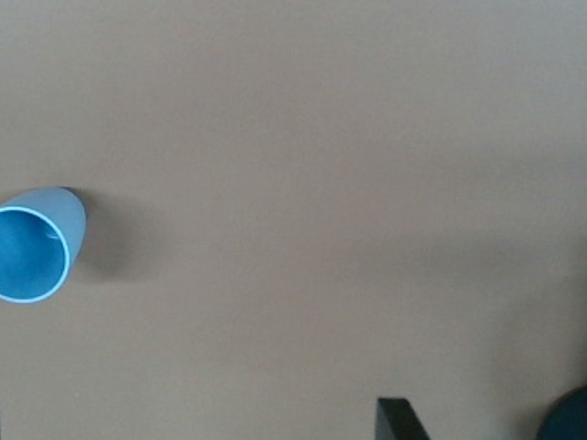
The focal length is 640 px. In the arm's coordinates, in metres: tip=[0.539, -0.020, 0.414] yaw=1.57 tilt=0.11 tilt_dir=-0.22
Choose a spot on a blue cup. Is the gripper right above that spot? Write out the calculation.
Blue cup: at (23, 247)
Spot straight below the gripper: (229, 144)
Gap right in the picture ≈ -0.178 m
Gap up in the picture ≈ -0.083 m
Picture right, in the arm's axes = (cos(yaw), sin(yaw)) = (cos(1.57), sin(1.57)) = (0.001, 1.000)
Picture up, in the arm's axes = (-sin(yaw), cos(yaw)) = (-1.000, 0.001)
Move = gap right × picture right + gap up × picture up = -0.178 × (0.001, 1.000) + (-0.083) × (-1.000, 0.001) = (0.083, -0.178) m
Target = tip + move = (0.539, -0.020) + (0.083, -0.178) = (0.622, -0.198) m
Distance to move = √(0.083² + (-0.178)²) = 0.196 m
Lined up (within 0.02 m)? 0.196 ≥ 0.02, so no
